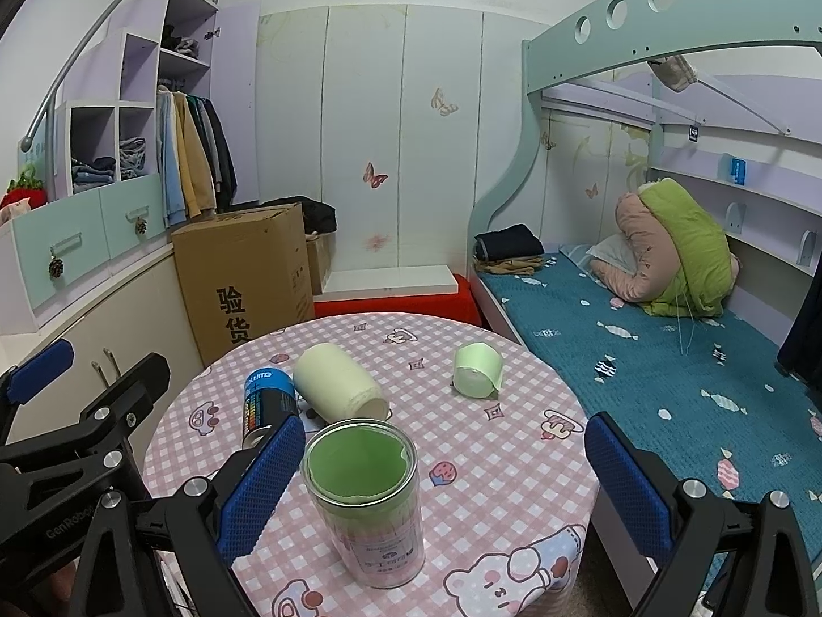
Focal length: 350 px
(1) teleop here, will the small green cup fit between the pads at 100 millimeters open?
Solution: yes
(2) Need depth of the bunk bed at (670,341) from the camera. Measure in millimetres.
Solution: 1092 millimeters
(3) Which is at a greater distance from the camera, the round table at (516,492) or the small green cup?
Solution: the small green cup
